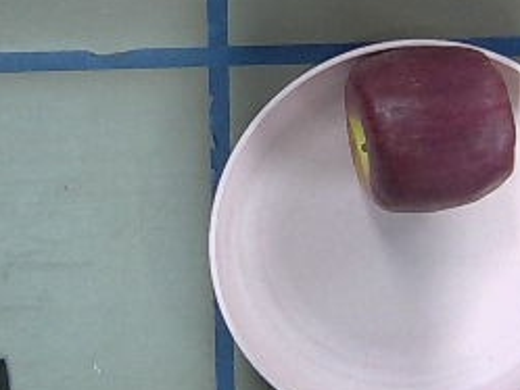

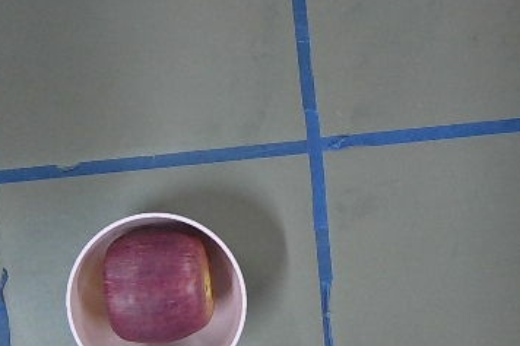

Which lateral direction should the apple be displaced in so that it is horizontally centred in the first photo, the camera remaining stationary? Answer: left
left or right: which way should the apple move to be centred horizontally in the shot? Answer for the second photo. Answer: right
